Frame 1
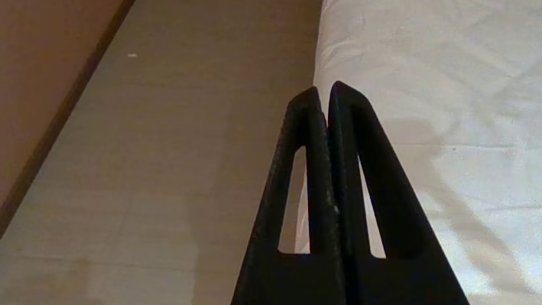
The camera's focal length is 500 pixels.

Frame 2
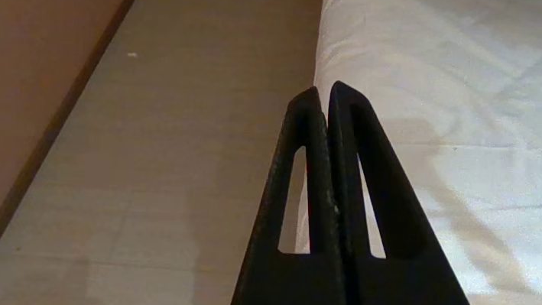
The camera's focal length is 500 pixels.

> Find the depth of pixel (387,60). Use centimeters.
around 61.7 centimetres
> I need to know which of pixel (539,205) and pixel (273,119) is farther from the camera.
pixel (273,119)
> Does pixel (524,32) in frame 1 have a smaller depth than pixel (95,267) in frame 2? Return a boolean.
true
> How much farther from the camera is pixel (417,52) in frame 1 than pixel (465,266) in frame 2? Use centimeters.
17.5 centimetres
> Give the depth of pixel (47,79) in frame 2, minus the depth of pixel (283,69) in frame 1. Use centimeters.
-21.0 centimetres
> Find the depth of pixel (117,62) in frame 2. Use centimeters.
around 154.6 centimetres
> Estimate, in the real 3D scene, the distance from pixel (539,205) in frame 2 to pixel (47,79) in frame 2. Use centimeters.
around 119.2 centimetres
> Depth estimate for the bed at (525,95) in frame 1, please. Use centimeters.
around 56.2 centimetres
